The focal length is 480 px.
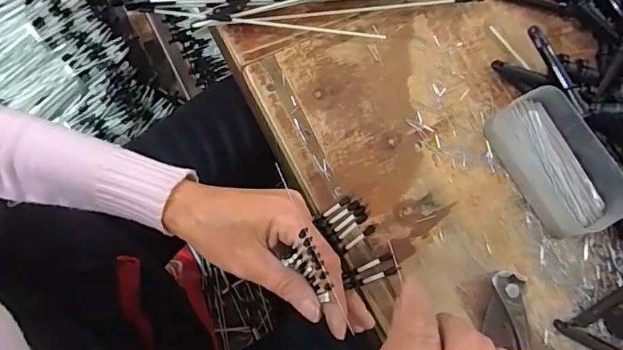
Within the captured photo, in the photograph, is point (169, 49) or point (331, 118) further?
point (169, 49)

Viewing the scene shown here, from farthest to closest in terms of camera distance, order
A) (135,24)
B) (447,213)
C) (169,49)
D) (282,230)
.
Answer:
(135,24) → (169,49) → (447,213) → (282,230)

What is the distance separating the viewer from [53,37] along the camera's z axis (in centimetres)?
95.5

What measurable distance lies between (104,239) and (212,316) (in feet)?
2.030

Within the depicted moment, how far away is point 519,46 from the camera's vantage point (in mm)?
461

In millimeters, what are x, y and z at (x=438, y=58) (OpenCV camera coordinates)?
(114, -106, 442)

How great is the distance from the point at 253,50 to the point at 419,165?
17.3 cm

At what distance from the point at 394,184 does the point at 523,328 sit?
14.5cm

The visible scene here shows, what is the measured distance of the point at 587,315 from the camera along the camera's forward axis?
1.312 feet

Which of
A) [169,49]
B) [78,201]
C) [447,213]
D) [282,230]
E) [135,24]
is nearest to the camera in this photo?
[282,230]

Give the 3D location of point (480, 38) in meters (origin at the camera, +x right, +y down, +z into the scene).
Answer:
(0.155, -0.127, 0.455)

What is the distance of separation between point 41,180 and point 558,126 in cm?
41.9

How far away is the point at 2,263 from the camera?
16.86 inches

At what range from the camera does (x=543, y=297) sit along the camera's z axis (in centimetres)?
40.5

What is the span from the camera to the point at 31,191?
0.358 metres

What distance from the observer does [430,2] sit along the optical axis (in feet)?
1.460

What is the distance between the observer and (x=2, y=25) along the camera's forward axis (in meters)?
0.950

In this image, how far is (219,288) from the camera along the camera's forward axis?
105.4cm

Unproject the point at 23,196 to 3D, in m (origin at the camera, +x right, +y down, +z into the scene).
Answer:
(-0.224, 0.017, 0.365)

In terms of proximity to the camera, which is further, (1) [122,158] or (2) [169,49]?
(2) [169,49]

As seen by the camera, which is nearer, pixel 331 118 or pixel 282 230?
pixel 282 230

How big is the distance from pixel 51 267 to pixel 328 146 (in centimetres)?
27.8

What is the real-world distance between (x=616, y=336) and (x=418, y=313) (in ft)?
0.845
